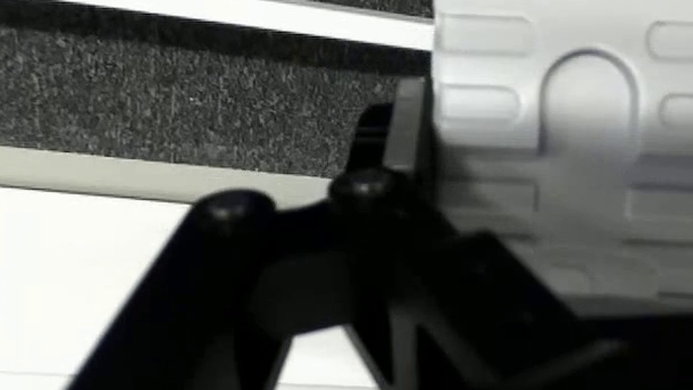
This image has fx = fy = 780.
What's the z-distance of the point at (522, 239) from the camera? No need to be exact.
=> About 16 centimetres
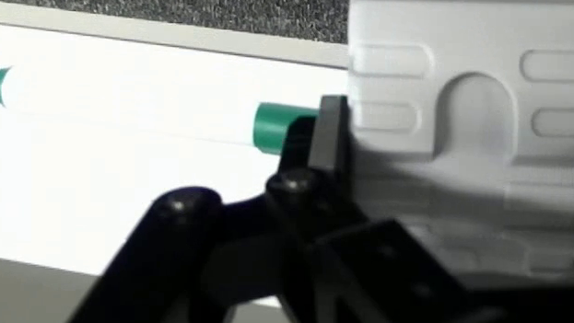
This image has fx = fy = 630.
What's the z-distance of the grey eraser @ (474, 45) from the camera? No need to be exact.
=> About 15 centimetres
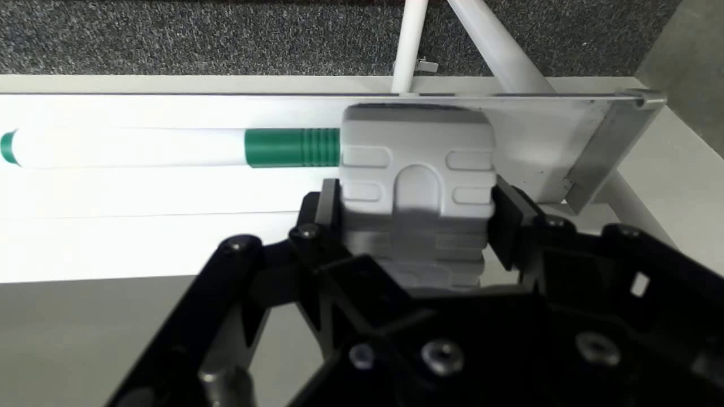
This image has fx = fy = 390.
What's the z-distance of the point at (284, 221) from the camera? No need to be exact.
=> About 21 centimetres
